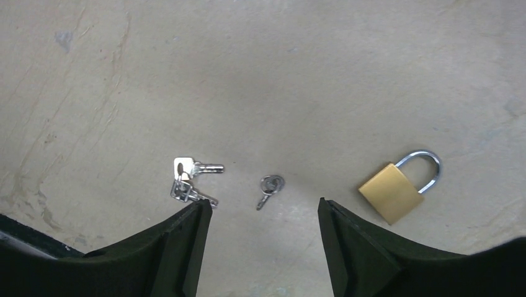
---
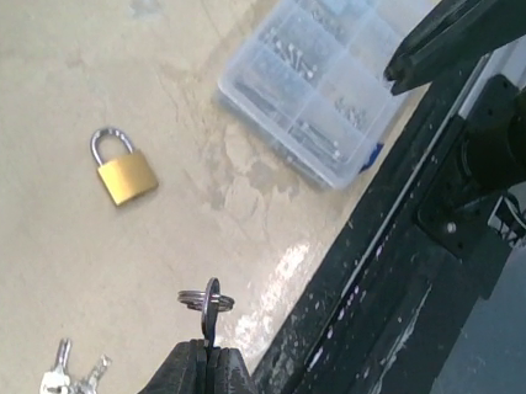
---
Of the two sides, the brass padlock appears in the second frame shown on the left.
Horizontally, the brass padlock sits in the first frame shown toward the right.
